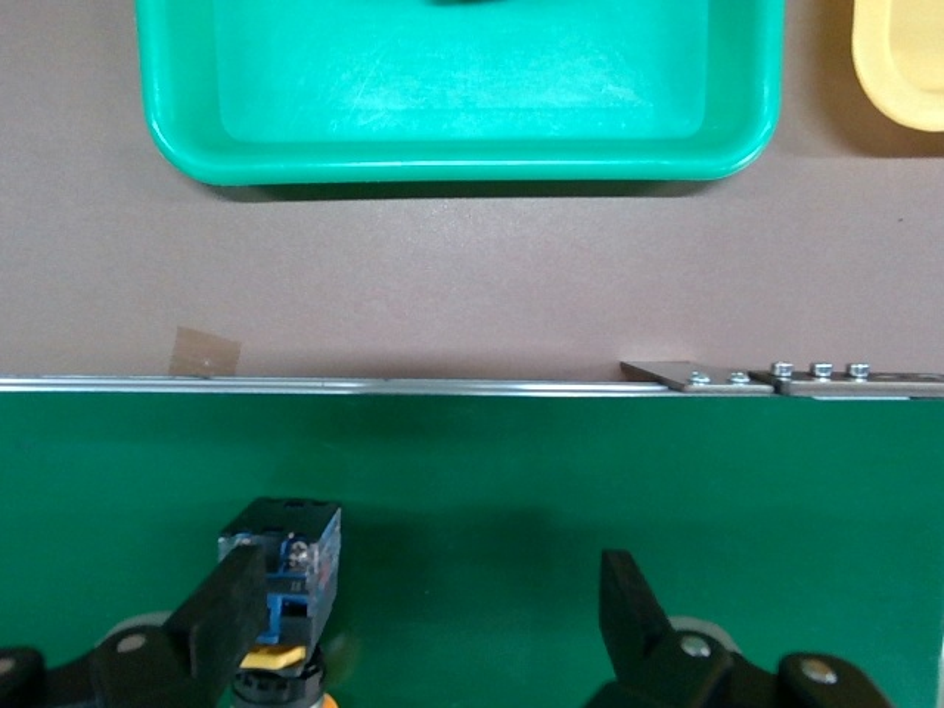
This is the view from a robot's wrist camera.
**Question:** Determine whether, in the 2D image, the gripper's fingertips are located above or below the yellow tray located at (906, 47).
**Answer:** below

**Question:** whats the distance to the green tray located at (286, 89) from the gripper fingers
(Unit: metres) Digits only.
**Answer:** 0.205

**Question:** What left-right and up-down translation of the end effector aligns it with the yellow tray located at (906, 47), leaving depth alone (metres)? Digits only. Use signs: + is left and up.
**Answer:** (-0.200, 0.184)

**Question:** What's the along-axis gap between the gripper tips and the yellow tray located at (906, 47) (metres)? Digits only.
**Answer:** 0.104

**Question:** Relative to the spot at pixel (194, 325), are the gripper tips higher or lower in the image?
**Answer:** lower

